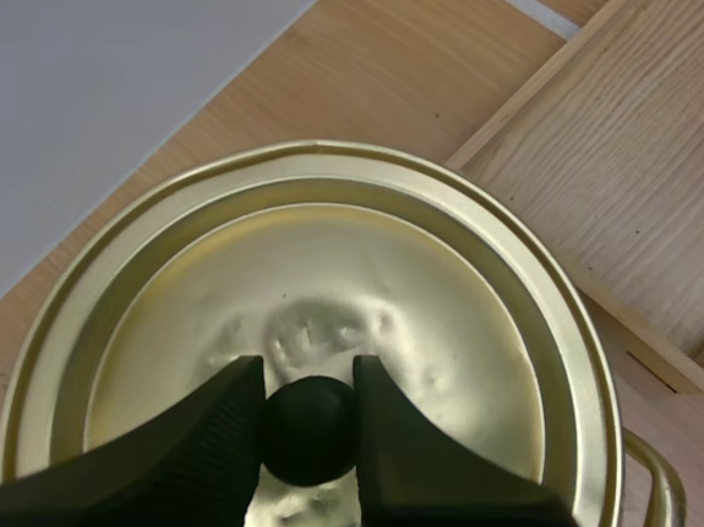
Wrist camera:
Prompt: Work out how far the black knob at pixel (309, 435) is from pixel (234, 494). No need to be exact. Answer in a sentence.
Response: It comes to 2 cm.

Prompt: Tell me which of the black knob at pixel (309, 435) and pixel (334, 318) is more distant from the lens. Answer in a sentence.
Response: Pixel (334, 318) is farther.

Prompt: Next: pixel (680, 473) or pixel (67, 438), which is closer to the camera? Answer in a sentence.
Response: Pixel (67, 438) is closest.

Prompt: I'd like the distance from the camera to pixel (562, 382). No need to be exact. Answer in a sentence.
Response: The camera is 13 cm from pixel (562, 382).

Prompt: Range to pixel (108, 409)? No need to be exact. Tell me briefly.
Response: About 14 cm from the camera.

